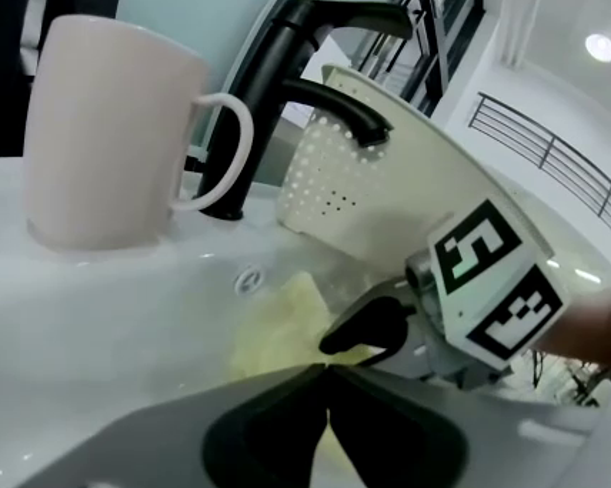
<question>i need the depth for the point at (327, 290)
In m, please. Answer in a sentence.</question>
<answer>The estimated depth of the point at (327, 290) from the camera is 0.235 m.</answer>
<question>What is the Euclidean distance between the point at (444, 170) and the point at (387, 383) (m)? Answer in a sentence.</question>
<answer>In the real scene, the point at (444, 170) and the point at (387, 383) are separated by 0.172 m, point to point.</answer>
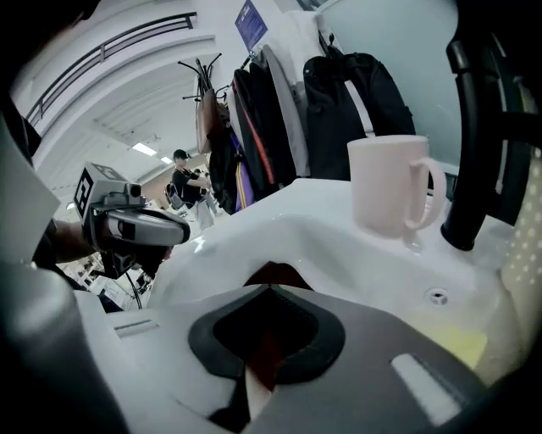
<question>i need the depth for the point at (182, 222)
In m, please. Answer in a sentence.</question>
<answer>The estimated depth of the point at (182, 222) from the camera is 0.137 m.</answer>
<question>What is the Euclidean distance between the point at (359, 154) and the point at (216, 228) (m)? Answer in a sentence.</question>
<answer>In the real scene, the point at (359, 154) and the point at (216, 228) are separated by 0.281 m, point to point.</answer>
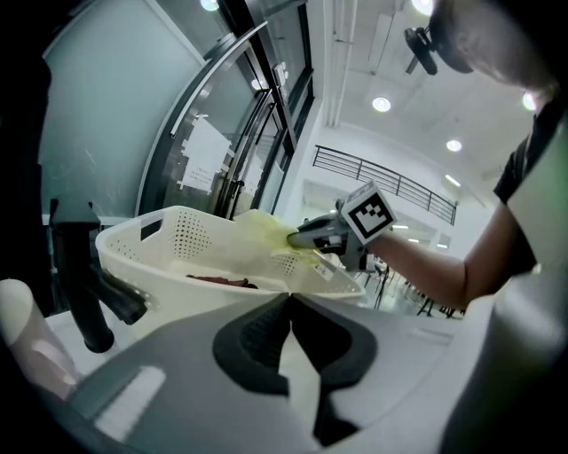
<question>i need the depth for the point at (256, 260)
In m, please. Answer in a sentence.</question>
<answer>The estimated depth of the point at (256, 260) from the camera is 0.363 m.</answer>
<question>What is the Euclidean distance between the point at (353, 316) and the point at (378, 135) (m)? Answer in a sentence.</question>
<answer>In the real scene, the point at (353, 316) and the point at (378, 135) are separated by 5.078 m, point to point.</answer>
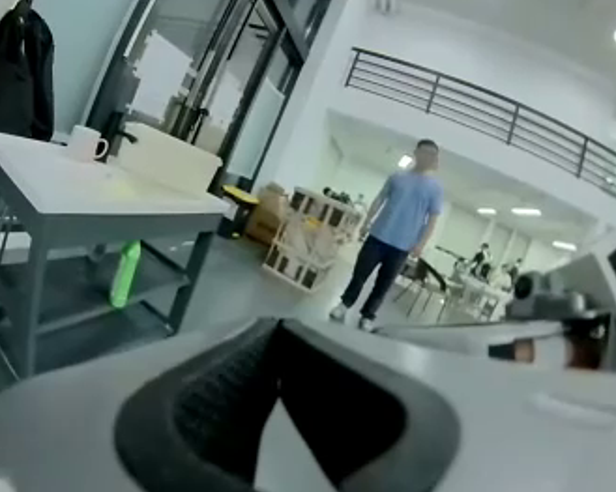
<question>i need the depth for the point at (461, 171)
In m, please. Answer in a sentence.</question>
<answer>The estimated depth of the point at (461, 171) from the camera is 3.911 m.</answer>
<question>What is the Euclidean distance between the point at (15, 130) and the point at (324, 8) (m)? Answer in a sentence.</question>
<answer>In the real scene, the point at (15, 130) and the point at (324, 8) are separated by 3.791 m, point to point.</answer>
